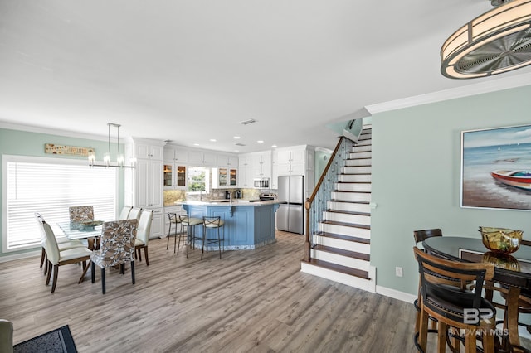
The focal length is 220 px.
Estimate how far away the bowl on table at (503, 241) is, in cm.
166.7
